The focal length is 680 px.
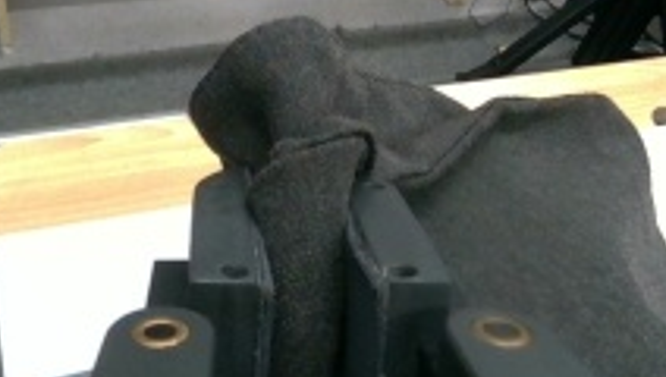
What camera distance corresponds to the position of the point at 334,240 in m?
0.093

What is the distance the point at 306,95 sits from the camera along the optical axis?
10.8 centimetres

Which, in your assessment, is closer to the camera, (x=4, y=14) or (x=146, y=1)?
(x=4, y=14)

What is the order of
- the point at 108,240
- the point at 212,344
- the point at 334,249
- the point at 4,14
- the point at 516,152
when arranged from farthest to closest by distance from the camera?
the point at 4,14, the point at 108,240, the point at 516,152, the point at 334,249, the point at 212,344

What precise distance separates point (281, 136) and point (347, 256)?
0.024 meters

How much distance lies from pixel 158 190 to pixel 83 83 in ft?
3.370

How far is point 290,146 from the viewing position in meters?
0.099

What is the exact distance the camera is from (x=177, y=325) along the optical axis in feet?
0.233

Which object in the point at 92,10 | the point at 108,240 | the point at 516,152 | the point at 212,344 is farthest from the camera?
the point at 92,10

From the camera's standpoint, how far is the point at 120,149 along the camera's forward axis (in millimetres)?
449

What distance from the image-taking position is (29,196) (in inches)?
15.84

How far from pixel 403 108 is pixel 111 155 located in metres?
0.339

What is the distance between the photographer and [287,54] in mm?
110

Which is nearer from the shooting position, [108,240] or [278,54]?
[278,54]

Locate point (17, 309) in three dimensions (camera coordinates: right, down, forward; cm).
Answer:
(-16.2, 6.3, 32.9)

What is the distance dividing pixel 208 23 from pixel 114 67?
28.1 centimetres

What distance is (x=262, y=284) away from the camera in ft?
0.262

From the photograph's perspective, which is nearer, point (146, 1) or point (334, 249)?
point (334, 249)

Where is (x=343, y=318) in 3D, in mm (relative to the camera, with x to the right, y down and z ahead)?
(1, 17, 91)

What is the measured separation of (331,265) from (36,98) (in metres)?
1.351

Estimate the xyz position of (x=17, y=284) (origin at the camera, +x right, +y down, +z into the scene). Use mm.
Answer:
(-167, 51, 338)

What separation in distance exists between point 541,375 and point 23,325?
316 mm

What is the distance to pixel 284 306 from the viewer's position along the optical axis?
8.9 cm
